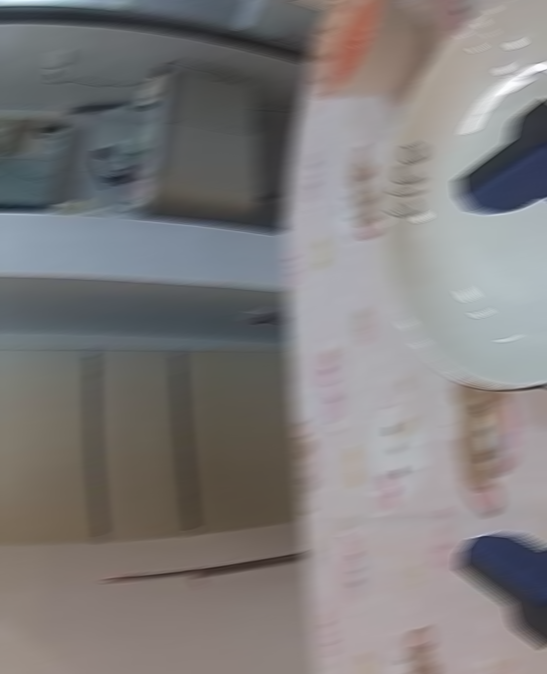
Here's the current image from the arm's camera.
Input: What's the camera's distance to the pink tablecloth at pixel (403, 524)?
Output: Its depth is about 0.32 metres.
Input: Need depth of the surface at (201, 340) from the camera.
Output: Roughly 1.92 metres from the viewpoint.
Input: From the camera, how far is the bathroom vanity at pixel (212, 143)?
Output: 1.75 metres.
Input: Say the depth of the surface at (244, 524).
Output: About 1.21 metres.
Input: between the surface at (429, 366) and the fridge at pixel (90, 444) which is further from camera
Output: Looks like the fridge at pixel (90, 444).
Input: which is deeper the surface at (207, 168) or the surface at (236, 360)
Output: Probably the surface at (207, 168).
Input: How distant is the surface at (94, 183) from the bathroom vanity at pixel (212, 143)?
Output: Around 0.64 metres, point to point.
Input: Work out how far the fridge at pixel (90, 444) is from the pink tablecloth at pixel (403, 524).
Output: My estimate is 1.02 metres.
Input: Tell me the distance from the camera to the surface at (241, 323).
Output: About 1.85 metres from the camera.
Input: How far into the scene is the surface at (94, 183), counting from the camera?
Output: I'd say 1.99 metres.
